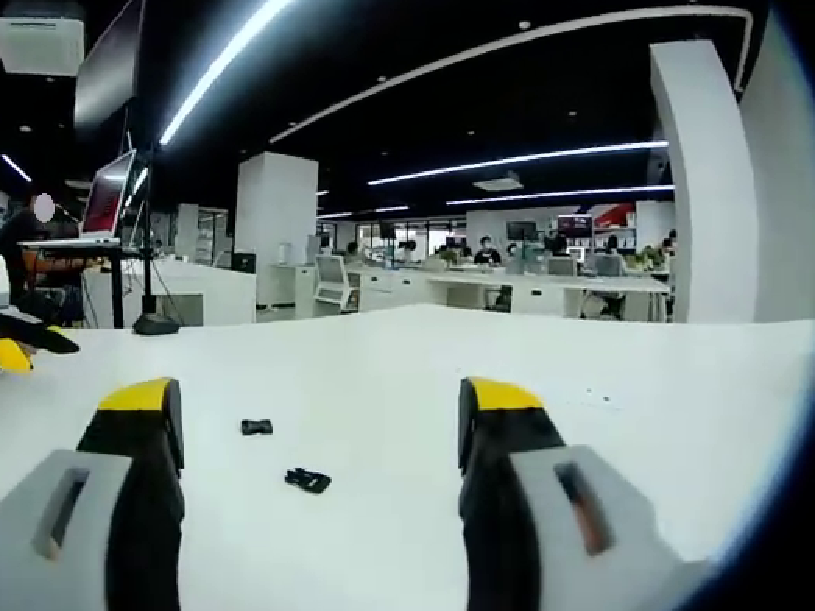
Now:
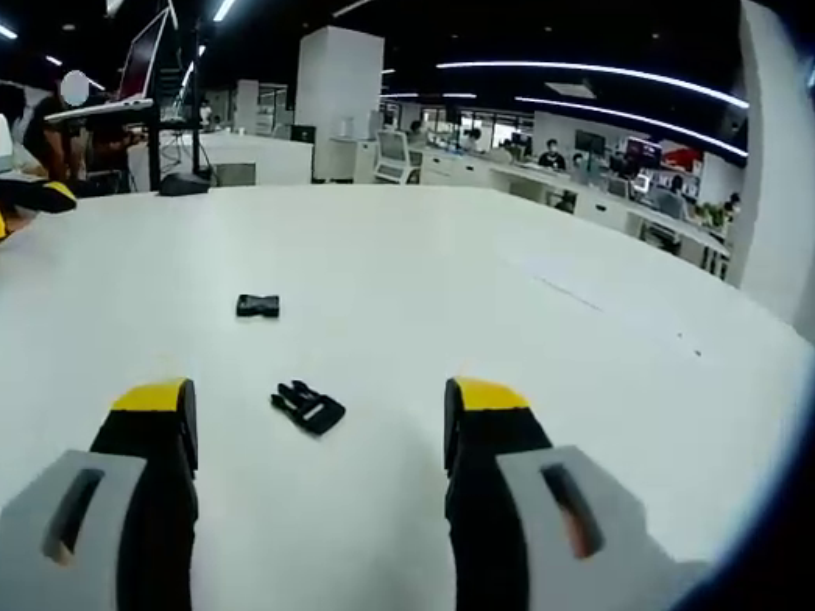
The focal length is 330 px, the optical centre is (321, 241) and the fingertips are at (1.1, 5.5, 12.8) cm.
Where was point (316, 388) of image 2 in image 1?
[310, 470]
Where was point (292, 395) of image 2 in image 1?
[296, 475]
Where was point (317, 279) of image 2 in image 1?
[294, 403]
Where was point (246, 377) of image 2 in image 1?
[257, 472]
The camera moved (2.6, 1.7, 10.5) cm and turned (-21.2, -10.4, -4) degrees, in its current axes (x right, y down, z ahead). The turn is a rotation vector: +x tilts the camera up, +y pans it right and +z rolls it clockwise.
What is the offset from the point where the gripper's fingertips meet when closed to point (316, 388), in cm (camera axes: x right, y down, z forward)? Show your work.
Same point in image 1: (310, 470)
Lens distortion: too large to triangulate
Estimated depth ≈ 14.9 cm
Right of the camera ≈ -0.2 cm
Down from the camera ≈ 7.2 cm
From the fingertips = (right, down, depth) - fingertips = (-0.2, 7.2, 14.9) - (1.1, 5.5, 12.8) = (-1.3, 1.7, 2.1) cm
Would closing now pinch that exact spot? no
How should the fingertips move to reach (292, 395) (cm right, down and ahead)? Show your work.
Same point in image 1: (296, 475)
Lens distortion: too large to triangulate
Estimated depth ≈ 13.9 cm
Right of the camera ≈ -1.3 cm
Down from the camera ≈ 7.1 cm
From the fingertips = (right, down, depth) - fingertips = (-1.3, 7.1, 13.9) - (1.1, 5.5, 12.8) = (-2.4, 1.6, 1.1) cm
Would closing now pinch that exact spot? maybe
